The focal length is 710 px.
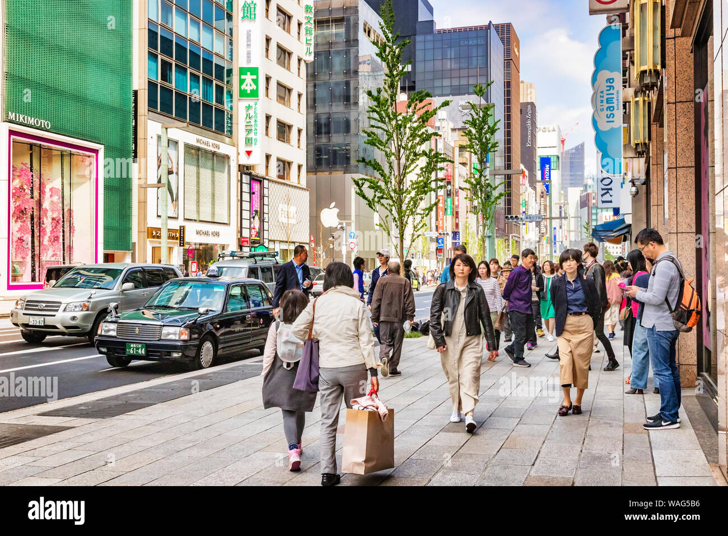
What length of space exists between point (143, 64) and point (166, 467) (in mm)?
35902

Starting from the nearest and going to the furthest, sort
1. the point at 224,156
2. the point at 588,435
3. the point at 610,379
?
1. the point at 588,435
2. the point at 610,379
3. the point at 224,156

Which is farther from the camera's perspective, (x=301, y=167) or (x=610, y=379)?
(x=301, y=167)

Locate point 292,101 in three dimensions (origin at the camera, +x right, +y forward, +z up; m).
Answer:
(-5.83, 58.22, 13.56)

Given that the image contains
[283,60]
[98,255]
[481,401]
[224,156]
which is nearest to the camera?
[481,401]

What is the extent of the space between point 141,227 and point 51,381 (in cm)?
2787

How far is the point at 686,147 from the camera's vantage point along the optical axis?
32.7 ft

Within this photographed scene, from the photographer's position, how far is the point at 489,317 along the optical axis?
7766 millimetres

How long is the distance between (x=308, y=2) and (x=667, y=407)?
58.8 metres

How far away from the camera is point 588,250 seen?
478 inches

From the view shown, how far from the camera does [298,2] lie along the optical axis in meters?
58.9

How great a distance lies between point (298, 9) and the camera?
193 feet

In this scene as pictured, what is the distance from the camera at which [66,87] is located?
105ft

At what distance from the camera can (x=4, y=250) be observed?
1098 inches

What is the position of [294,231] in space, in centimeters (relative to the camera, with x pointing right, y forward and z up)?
(-575, 5875, 302)

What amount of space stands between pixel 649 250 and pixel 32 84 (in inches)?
1132

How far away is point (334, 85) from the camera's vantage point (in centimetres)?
7419

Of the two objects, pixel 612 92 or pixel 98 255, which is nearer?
pixel 612 92

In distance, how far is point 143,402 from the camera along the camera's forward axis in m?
9.44

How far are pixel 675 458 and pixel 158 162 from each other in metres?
37.0

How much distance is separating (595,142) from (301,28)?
42.8 metres

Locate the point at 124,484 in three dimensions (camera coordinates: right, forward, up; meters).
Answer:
(-1.89, 5.61, -1.70)
